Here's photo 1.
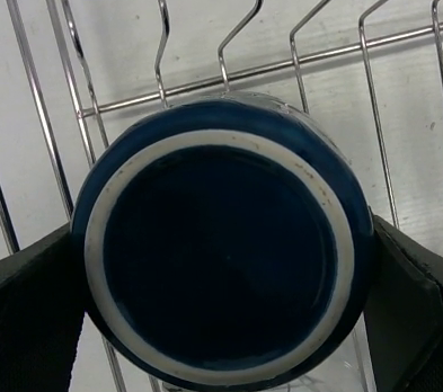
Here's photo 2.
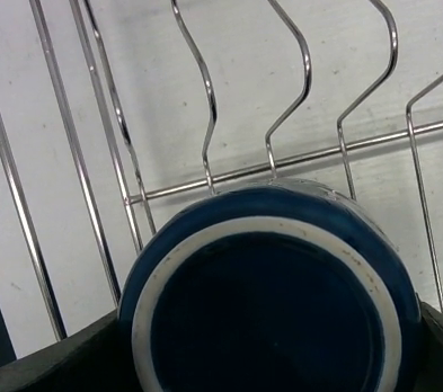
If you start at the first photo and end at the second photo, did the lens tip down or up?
Up
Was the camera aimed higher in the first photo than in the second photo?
No
